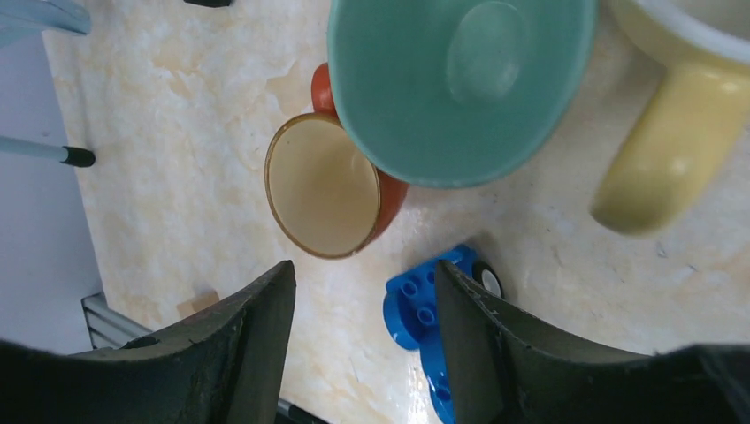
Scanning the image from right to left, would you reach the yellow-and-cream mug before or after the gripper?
Before.
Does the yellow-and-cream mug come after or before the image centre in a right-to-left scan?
Before.
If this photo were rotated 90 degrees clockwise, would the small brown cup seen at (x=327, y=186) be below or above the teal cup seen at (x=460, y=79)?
Above.
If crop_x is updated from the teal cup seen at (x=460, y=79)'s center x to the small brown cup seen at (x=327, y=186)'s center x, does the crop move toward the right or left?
Left.
